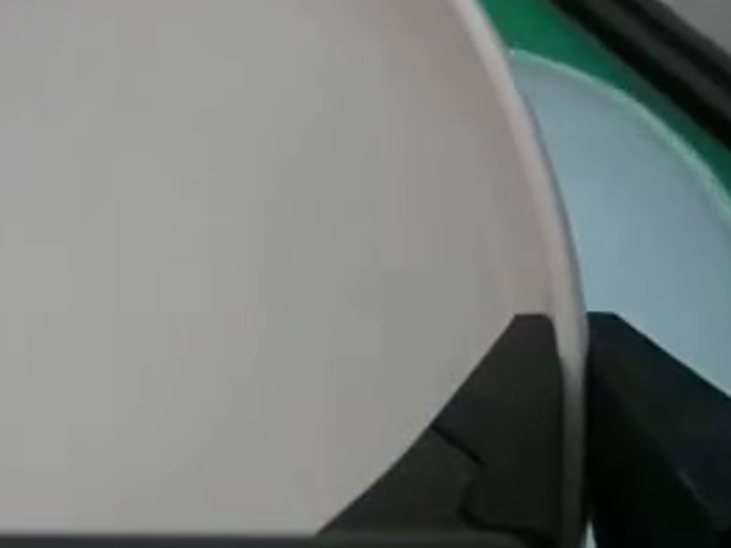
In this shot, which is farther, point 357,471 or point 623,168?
point 623,168

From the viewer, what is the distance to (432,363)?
11.9 centimetres

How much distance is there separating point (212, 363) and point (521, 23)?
8.80 inches

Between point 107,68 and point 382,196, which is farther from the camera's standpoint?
point 107,68

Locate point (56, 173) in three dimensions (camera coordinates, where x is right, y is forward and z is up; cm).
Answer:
(-5.0, 15.4, 1.7)

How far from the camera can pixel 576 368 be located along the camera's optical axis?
0.09 metres

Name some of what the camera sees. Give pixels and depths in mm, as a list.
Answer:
- pale plate (662, 232): 259 mm

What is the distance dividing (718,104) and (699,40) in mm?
26

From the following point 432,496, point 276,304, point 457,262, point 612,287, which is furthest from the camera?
point 612,287

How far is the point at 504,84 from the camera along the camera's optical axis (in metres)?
0.10

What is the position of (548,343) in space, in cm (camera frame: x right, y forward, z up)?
(1.9, 9.4, -0.7)

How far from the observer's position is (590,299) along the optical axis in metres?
0.26

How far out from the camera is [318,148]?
12.8 cm

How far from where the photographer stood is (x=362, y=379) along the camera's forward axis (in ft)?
0.42

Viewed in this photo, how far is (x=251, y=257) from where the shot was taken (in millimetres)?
139

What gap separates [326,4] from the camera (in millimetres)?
121

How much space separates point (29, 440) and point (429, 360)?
74 mm

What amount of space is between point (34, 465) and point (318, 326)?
0.06 meters
